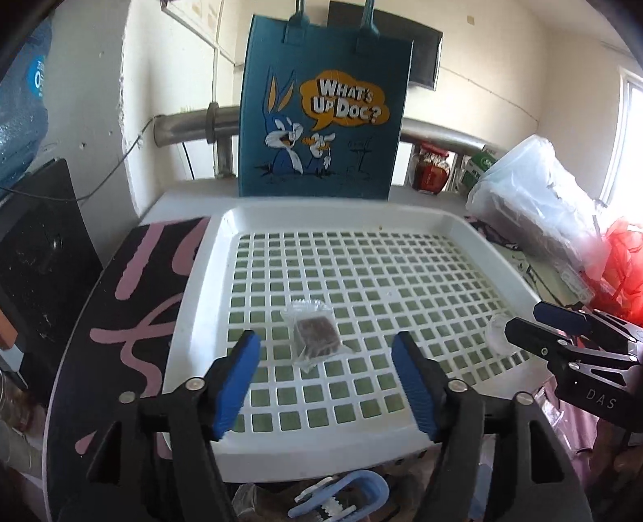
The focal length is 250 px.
Of point (463, 210) and the white slotted tray at (458, 224), the one nearer the lens is the white slotted tray at (458, 224).
The range from the camera to point (364, 273) is 23.1 cm.
As far as I can tell, point (165, 166) is 41.1 cm from the camera.
Comparing point (377, 478) with point (148, 268), the nearer to the camera is point (377, 478).
The distance from point (148, 268) to the white slotted tray at (458, 224) is 38.1 cm.
The photo places point (139, 181) at a depth of 31.5 cm.
Along the camera's viewing axis, point (457, 417) is 5.7 cm out.
